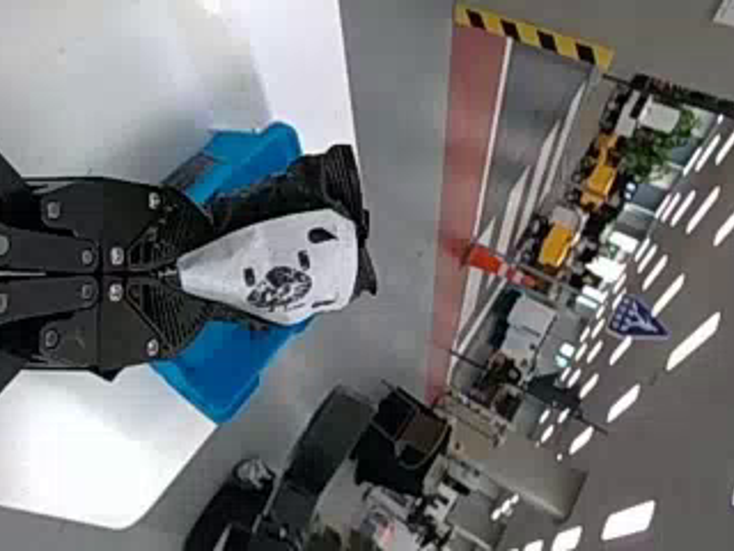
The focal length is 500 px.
Query: Find the distance between the spot at column 533, row 143 and the camera.
Result: 553 cm.
Query: Please identify which of the spot at column 363, row 347 and the spot at column 370, row 242 is nearest the camera.
Result: The spot at column 370, row 242.
Query: Say whether the spot at column 503, row 389 sits closer to the lens than the spot at column 627, row 526 does. True or false?
Result: False.
